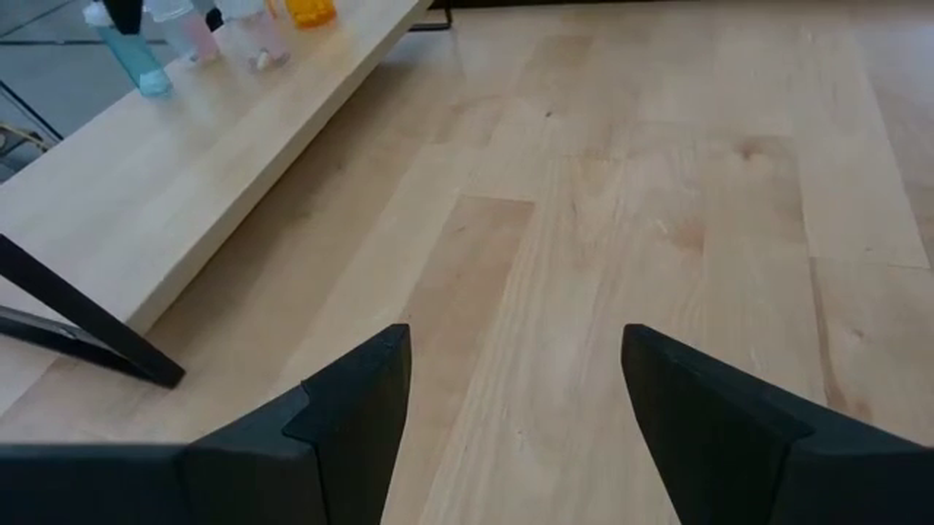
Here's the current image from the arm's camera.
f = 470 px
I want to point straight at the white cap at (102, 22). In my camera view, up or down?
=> up
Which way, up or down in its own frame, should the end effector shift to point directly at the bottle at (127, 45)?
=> up
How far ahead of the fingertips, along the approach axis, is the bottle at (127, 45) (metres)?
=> 0.256
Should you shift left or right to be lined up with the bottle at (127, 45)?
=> left
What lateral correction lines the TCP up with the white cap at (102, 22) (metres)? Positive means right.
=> -0.250
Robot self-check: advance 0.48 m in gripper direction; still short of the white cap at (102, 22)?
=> Nope
